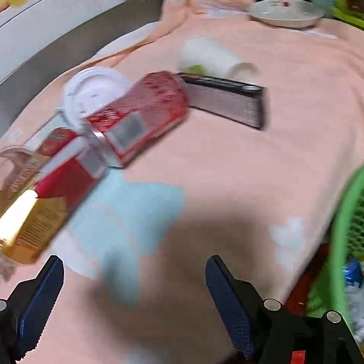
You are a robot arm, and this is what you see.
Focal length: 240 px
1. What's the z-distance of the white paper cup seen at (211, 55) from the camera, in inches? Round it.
10in
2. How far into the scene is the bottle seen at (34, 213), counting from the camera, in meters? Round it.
0.18m
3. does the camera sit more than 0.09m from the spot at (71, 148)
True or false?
true
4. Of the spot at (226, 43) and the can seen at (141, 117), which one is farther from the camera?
the spot at (226, 43)
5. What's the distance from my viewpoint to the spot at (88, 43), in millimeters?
445mm
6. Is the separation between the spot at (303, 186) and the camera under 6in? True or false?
false
